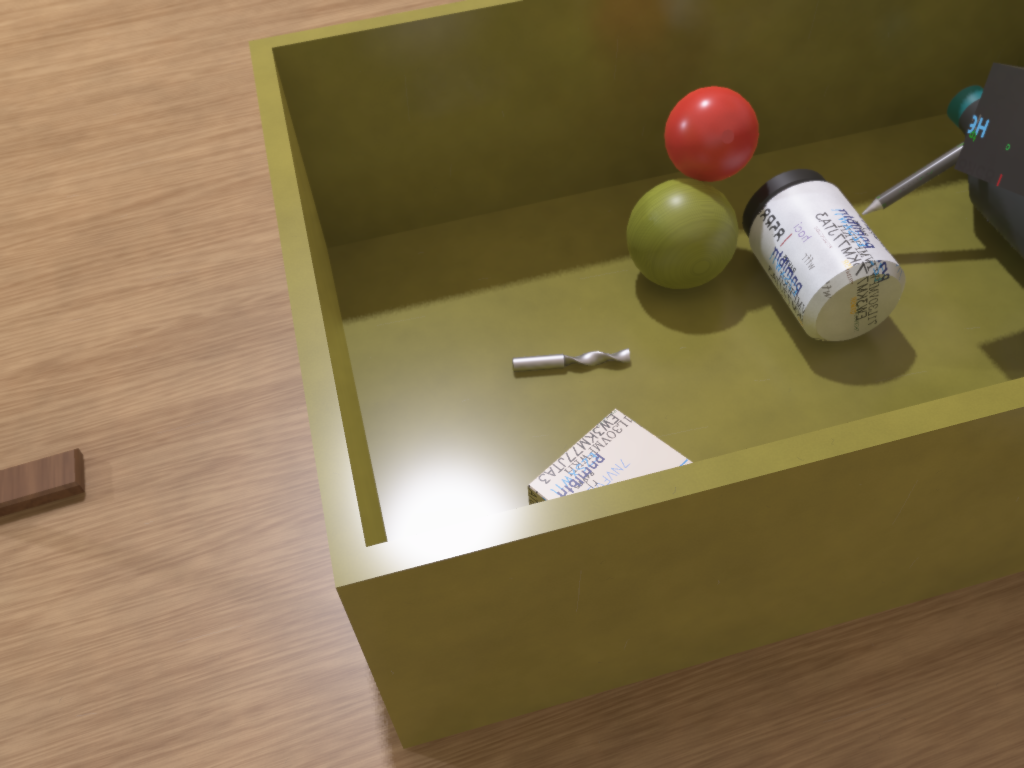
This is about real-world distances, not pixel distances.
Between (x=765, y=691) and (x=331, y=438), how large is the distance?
0.859 feet

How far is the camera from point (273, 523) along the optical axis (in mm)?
561

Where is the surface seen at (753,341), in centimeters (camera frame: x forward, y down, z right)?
(62.9, -2.9, 16.2)

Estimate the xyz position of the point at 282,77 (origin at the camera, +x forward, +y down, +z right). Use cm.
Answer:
(60.4, -19.8, -14.8)

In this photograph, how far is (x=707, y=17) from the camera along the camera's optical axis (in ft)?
2.141

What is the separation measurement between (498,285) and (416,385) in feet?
0.349

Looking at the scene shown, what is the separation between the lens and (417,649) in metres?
0.394

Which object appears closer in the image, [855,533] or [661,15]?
[855,533]

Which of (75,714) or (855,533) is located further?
(75,714)

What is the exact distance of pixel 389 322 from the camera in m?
0.660

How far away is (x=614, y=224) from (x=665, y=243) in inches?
4.18

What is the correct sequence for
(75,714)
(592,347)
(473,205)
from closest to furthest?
(75,714) → (592,347) → (473,205)

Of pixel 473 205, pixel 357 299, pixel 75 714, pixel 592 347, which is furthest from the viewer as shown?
pixel 473 205

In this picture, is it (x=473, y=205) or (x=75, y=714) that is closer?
(x=75, y=714)

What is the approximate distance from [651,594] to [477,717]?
11.9 cm

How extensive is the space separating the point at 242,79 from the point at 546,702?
0.664 meters

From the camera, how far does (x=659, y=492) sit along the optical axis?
1.177 feet

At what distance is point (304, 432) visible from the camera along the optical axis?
1.983 ft

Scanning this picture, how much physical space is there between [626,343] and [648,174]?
0.180 meters

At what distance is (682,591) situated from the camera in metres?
0.419

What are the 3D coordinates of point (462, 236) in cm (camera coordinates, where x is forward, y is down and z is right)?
(71.5, -11.3, -3.8)

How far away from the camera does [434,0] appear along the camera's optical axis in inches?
37.68

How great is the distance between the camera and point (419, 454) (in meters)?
0.584
